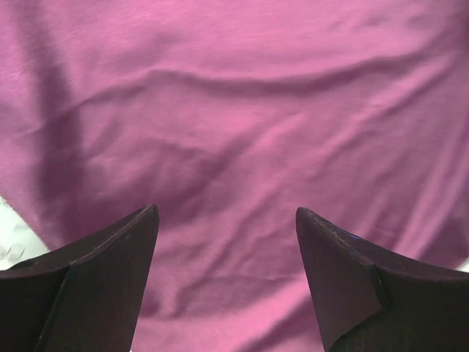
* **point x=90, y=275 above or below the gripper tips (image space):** below
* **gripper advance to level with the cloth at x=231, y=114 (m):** 0.062
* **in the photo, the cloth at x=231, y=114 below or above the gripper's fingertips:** above
